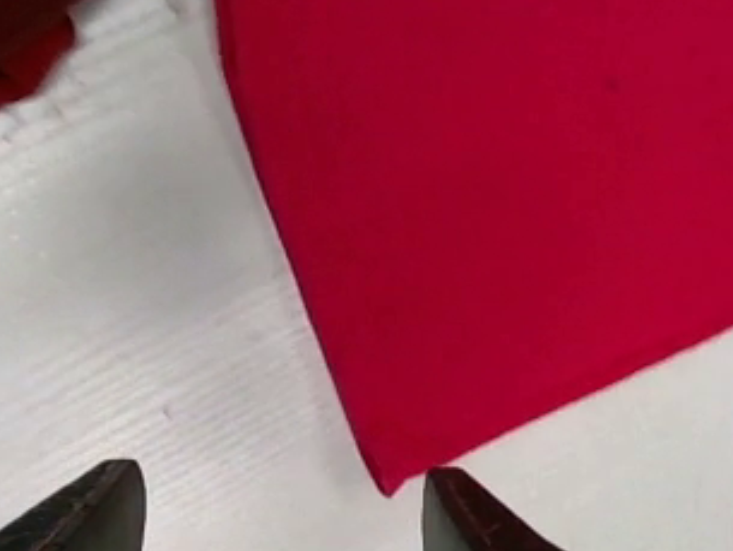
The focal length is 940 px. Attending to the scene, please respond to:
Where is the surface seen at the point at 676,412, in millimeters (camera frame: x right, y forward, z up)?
(91, 278, -41)

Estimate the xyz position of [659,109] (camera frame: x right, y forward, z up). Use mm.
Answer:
(76, 254, 42)

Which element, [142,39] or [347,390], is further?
[347,390]

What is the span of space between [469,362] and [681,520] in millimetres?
90

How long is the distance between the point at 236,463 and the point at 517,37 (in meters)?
0.132

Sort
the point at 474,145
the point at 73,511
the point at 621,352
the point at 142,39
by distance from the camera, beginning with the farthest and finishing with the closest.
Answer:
1. the point at 621,352
2. the point at 474,145
3. the point at 142,39
4. the point at 73,511

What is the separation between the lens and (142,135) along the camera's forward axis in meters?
0.230

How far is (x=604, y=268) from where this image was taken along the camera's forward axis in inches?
10.28

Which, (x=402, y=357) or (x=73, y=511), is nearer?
(x=73, y=511)

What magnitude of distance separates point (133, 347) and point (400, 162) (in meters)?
0.083

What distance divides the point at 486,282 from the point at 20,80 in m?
0.126

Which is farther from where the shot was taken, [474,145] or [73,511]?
[474,145]

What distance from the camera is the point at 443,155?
24.4cm

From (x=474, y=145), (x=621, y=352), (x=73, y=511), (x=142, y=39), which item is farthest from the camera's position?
(x=621, y=352)

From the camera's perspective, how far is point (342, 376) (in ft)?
0.827

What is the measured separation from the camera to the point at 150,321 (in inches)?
9.45

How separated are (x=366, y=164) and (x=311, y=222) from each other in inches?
0.78

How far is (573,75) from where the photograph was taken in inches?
9.71

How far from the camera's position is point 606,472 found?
0.911 ft

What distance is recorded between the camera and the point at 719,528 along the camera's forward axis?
0.954ft

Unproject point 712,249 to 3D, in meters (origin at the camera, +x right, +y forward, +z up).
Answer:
(0.095, 0.267, 0.007)

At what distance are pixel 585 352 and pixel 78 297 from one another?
0.454ft

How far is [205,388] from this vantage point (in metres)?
0.247
